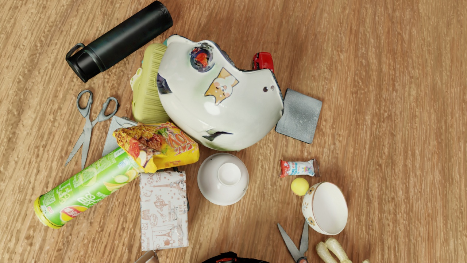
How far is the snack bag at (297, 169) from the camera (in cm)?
78.1
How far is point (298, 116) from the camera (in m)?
0.814
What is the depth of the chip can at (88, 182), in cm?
63.0
